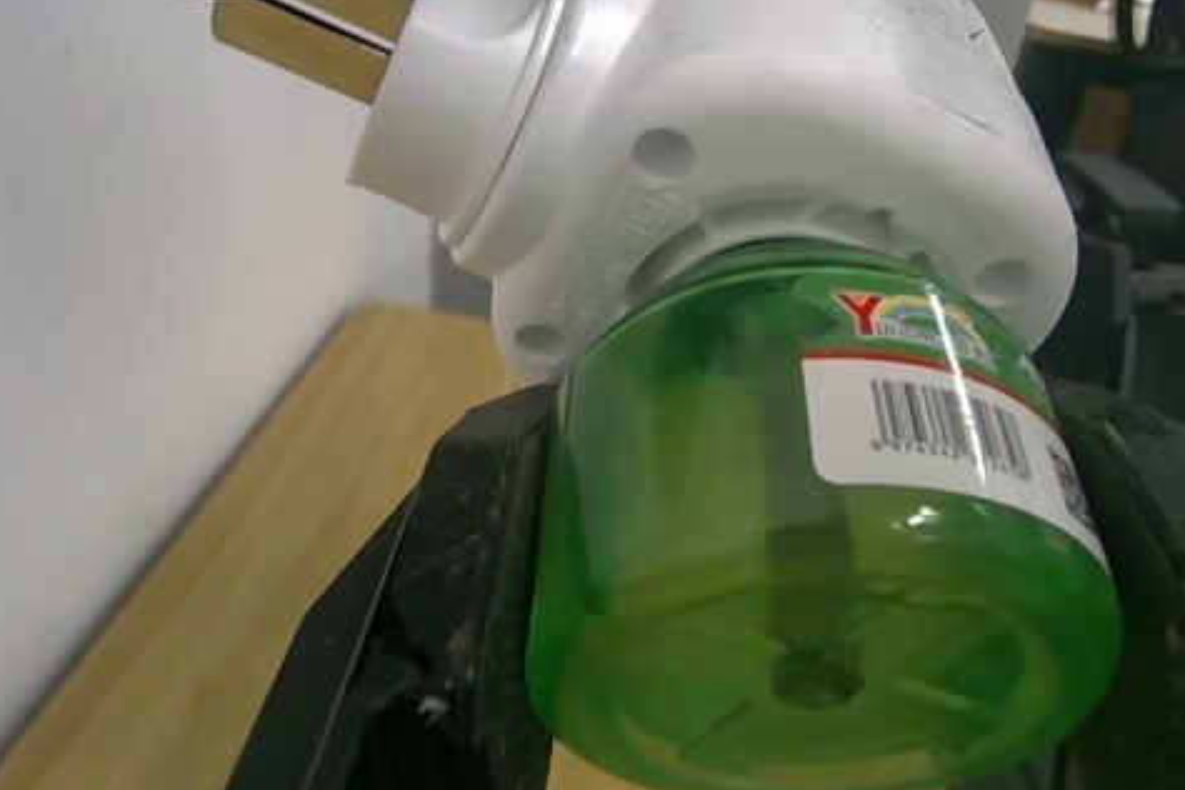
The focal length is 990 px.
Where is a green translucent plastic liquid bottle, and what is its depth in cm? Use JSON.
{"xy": [823, 578], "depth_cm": 6.0}
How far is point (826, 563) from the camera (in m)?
0.059
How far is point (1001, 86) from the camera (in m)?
0.094
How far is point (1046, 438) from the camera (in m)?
0.070
